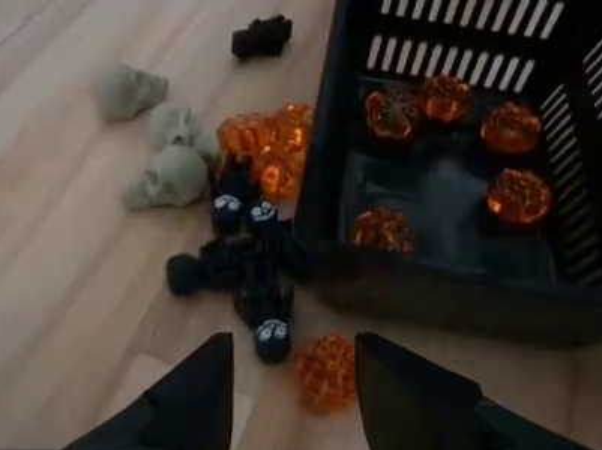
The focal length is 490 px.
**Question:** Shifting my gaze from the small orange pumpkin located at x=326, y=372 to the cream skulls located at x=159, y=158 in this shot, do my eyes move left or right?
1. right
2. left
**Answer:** 2

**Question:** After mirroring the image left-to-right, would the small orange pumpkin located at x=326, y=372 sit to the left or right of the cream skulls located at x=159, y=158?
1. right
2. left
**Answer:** 2

